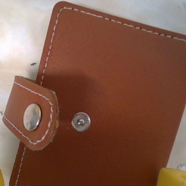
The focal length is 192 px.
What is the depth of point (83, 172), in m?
0.094
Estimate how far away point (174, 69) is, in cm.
9.1
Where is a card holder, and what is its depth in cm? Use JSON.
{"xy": [114, 98], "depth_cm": 9.1}
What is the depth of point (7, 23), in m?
0.103
